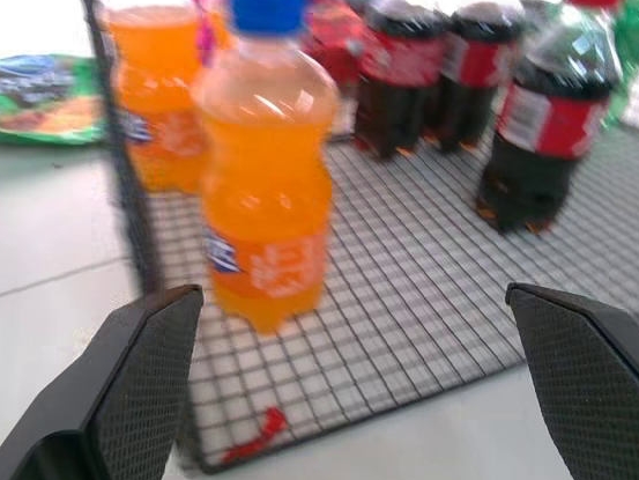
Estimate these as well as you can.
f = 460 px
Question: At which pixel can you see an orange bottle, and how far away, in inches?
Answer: (261, 207), 7.6 inches

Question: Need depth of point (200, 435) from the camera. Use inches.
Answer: 7.7 inches

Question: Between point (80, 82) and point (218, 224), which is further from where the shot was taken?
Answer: point (80, 82)

